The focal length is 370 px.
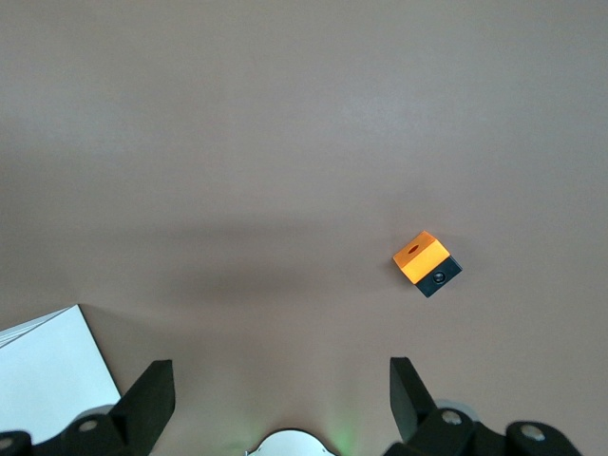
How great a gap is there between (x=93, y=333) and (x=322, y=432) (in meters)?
0.481

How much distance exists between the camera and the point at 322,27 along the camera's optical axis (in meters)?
0.577

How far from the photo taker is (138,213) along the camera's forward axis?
0.649 m

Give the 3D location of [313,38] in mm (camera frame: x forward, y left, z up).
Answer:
(581, -11, 304)

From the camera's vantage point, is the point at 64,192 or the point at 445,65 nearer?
the point at 445,65

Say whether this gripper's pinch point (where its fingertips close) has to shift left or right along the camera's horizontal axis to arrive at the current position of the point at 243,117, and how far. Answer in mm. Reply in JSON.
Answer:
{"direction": "left", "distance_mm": 93}

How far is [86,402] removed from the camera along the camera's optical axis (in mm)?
627

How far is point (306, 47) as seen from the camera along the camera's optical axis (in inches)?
22.99

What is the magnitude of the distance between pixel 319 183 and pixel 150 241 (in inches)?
12.58

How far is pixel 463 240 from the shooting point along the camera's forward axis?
63.0cm

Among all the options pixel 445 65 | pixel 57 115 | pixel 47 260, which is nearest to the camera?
pixel 445 65

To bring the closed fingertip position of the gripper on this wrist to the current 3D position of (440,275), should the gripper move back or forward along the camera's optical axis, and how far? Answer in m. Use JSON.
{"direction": "forward", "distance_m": 0.403}

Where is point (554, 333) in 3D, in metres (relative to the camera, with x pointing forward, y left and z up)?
(0.653, -0.445, -0.187)

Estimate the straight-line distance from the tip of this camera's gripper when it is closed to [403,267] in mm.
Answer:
440

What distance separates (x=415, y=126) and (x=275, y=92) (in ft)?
0.771

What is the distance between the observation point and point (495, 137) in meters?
0.596

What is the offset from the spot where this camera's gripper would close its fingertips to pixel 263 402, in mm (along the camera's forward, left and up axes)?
(543, 72, -274)

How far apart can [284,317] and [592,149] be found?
0.588 meters

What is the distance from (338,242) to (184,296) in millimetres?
299

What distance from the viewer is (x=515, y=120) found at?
58.9cm

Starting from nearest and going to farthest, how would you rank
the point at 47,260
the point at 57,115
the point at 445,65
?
the point at 445,65, the point at 57,115, the point at 47,260

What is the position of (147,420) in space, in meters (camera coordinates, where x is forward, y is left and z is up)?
(0.125, 0.054, -0.066)

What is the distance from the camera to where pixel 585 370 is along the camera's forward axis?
26.12 inches

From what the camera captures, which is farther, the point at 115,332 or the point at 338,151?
the point at 115,332

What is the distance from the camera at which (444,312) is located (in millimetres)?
656

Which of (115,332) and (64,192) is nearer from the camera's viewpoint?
(64,192)

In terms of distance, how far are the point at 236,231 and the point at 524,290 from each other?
51.8cm
